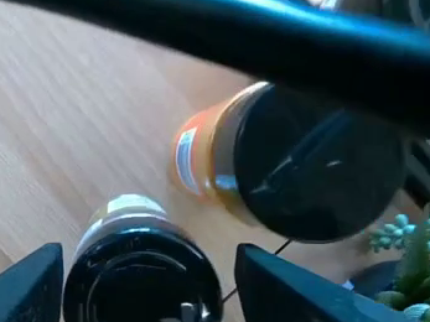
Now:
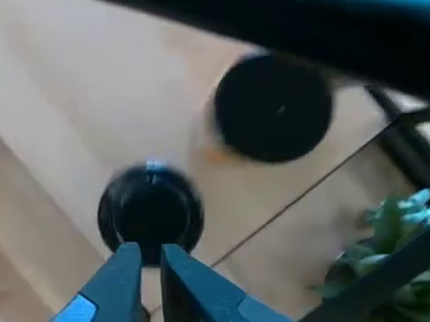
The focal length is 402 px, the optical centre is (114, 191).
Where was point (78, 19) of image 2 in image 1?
[17, 13]
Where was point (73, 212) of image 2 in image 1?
hidden
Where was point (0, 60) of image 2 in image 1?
out of view
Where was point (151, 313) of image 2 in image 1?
out of view
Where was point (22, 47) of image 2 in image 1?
out of view
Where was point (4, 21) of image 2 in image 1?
out of view
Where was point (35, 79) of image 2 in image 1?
out of view
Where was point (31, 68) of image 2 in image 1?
out of view
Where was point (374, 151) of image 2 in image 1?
hidden
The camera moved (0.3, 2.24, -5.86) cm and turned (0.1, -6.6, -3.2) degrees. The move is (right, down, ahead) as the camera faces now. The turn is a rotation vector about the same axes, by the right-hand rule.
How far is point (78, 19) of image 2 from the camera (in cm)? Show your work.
In image 1: (17, 13)
Lens distortion: small
Corrected for the turn = (17, 13) rotated by (-0.1, 6.6, 3.2) degrees = (75, 14)
Shift in y = 14 - 19 = -5 px, too small to triangulate
Depth by eye ≈ 26.3 cm
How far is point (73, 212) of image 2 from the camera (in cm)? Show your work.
In image 1: hidden, so can't triangulate
Depth by eye ≈ 27.5 cm
